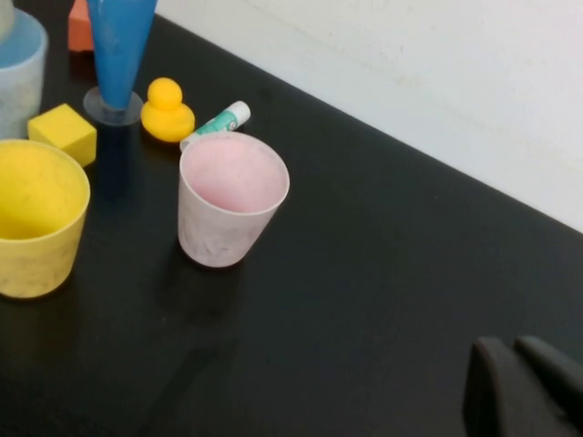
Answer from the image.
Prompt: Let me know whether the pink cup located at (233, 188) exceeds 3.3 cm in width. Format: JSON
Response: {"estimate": true}

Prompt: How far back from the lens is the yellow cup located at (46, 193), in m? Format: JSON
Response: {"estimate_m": 0.401}

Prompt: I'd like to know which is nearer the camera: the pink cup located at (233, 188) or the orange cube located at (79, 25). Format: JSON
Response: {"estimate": "pink cup"}

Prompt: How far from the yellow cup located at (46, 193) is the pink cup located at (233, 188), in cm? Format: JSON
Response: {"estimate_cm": 14.4}

